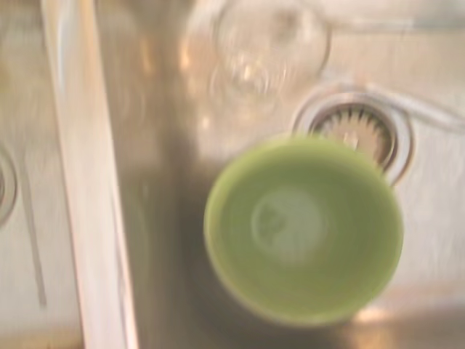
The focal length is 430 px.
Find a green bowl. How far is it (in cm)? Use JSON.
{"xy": [302, 230], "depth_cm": 38.5}
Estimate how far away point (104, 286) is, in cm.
22.8
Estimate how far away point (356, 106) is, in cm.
40.4
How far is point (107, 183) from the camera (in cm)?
22.8
